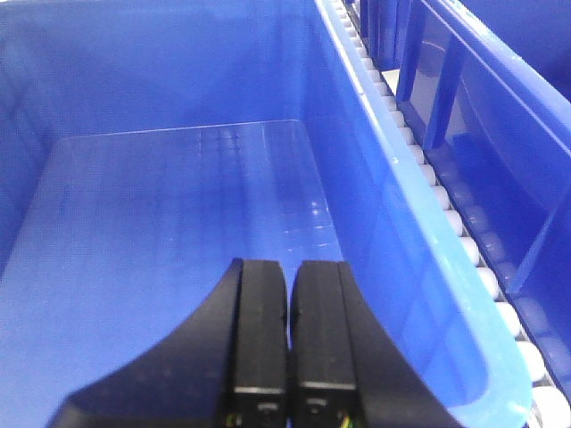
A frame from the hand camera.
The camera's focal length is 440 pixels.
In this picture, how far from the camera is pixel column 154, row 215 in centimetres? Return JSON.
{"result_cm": 44.1}

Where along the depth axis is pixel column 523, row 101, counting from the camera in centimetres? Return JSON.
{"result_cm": 31.7}

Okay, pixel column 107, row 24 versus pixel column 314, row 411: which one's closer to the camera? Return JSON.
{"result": "pixel column 314, row 411"}

